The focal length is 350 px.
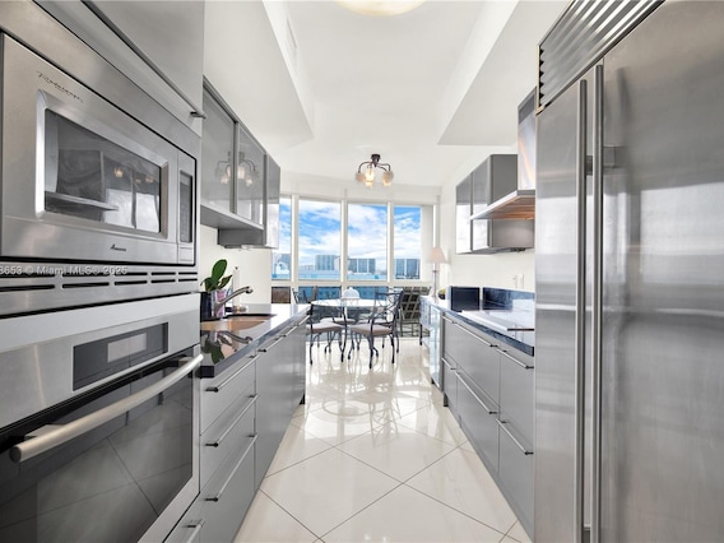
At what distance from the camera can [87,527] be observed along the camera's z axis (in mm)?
724

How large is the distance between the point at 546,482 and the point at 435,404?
201cm

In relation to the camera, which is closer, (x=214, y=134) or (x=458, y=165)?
(x=214, y=134)

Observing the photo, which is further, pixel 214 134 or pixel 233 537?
pixel 214 134

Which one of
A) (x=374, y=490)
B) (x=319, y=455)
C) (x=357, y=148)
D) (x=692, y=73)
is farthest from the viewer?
(x=357, y=148)

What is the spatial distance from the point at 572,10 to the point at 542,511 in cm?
168

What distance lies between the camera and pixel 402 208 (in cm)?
649

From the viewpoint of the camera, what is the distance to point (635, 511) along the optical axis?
0.77 meters

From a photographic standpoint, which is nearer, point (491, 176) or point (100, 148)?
point (100, 148)

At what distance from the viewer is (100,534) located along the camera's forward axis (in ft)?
2.45

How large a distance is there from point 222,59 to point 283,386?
2.02 meters

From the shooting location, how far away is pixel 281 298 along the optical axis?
574cm

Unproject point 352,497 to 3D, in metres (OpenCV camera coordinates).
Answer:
(-0.05, 1.21, 1.86)

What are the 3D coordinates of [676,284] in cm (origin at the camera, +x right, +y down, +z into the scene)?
(62, 3, 67)

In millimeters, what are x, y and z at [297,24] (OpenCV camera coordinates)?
(-416, -1612, 2276)

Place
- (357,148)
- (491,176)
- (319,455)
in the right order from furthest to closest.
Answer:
(357,148), (491,176), (319,455)

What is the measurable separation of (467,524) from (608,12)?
2.06 m

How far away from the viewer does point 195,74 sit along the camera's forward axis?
3.85ft

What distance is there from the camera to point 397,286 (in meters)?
6.39

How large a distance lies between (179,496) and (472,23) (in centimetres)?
278

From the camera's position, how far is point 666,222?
69 centimetres

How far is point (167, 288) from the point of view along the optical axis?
0.98m

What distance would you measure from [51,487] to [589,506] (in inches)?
48.9
